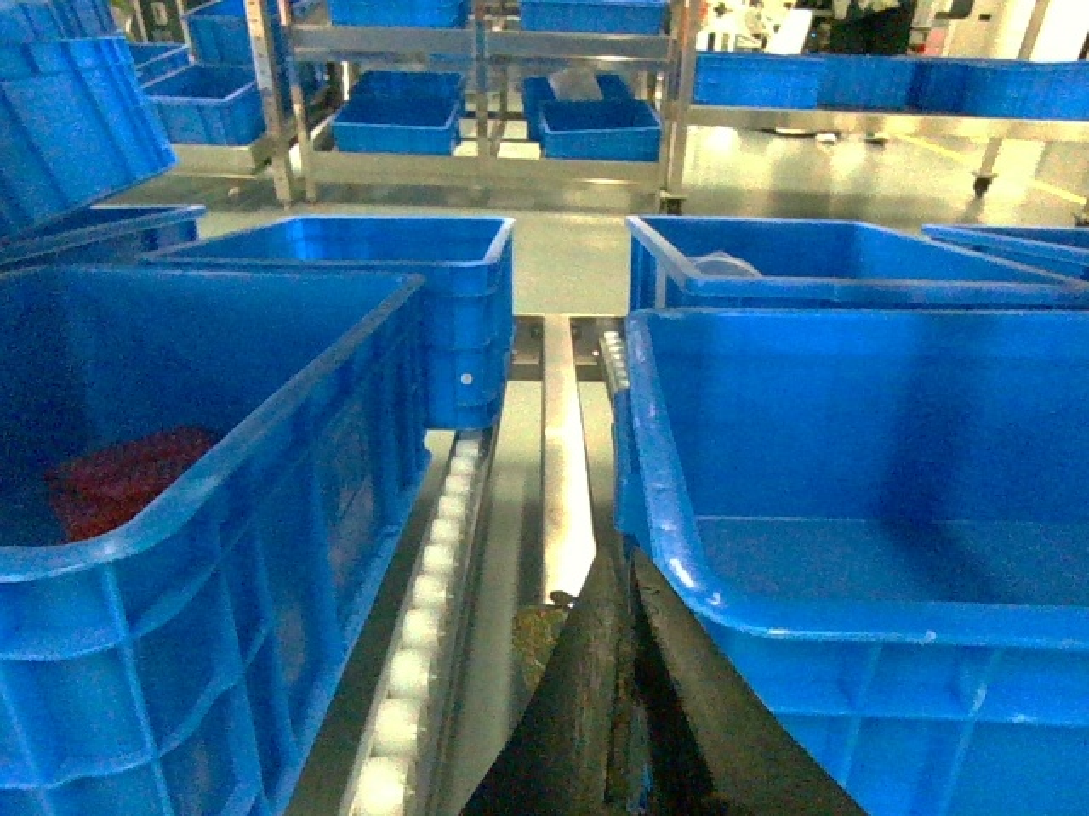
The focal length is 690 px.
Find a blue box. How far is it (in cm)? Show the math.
Position in the image: (58, 85)
Opposite edges: (74, 42), (88, 205)
Apparent size = √((88 - 74)² + (205 - 42)²) = 164 px
True size ≈ 19.0 cm
Distance from the camera = focal length × true size / apparent size = 690 × 19.0 / 164 = 79.9 cm
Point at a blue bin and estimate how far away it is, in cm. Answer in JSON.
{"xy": [810, 262], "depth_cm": 98.5}
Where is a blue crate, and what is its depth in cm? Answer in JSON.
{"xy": [176, 645], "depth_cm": 20.4}
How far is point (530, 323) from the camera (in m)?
1.008
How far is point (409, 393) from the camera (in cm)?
51.6
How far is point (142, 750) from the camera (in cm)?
19.8
